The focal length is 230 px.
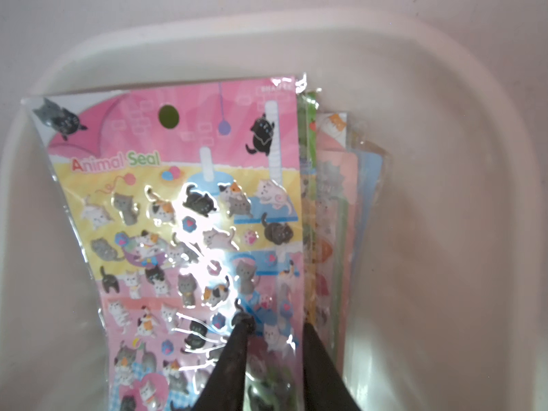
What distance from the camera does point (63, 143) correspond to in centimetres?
9.0

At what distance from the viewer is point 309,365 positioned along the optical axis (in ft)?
0.237

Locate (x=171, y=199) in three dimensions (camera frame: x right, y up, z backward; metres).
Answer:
(-0.040, 0.002, -0.089)

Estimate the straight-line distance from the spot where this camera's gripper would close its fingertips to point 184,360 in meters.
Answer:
0.041

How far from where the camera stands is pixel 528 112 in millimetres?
109

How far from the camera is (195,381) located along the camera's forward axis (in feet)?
0.327

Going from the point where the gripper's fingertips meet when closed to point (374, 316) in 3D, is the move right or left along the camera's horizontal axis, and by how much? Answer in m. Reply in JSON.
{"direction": "right", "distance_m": 0.053}

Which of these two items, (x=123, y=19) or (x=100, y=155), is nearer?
(x=100, y=155)

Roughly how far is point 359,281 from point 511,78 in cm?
11.7

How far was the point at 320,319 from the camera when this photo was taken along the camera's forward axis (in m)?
0.116

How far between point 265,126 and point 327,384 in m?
0.081

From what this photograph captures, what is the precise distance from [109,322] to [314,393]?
97mm

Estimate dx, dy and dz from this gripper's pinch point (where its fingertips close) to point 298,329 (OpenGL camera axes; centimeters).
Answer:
(0.9, 0.6, 0.6)

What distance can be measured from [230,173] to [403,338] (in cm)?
11.6

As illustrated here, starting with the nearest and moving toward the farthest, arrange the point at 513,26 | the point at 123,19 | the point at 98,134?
the point at 98,134, the point at 513,26, the point at 123,19

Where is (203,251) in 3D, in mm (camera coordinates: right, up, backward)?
(-30, -18, -96)

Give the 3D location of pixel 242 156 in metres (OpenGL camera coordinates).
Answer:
(-0.013, 0.018, -0.091)

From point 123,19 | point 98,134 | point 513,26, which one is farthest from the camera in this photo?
point 123,19

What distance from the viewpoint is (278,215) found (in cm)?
9.2

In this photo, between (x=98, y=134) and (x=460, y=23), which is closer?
(x=98, y=134)

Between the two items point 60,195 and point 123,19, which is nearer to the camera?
point 60,195

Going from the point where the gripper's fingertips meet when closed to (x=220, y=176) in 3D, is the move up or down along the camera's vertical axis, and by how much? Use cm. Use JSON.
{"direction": "up", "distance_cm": 6.1}

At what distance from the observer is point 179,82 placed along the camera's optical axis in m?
0.097

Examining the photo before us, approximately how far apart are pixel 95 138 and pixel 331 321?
0.429 feet

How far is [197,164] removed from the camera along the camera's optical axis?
0.091 meters

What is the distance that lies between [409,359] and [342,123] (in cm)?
11.6

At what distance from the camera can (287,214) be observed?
0.091 m
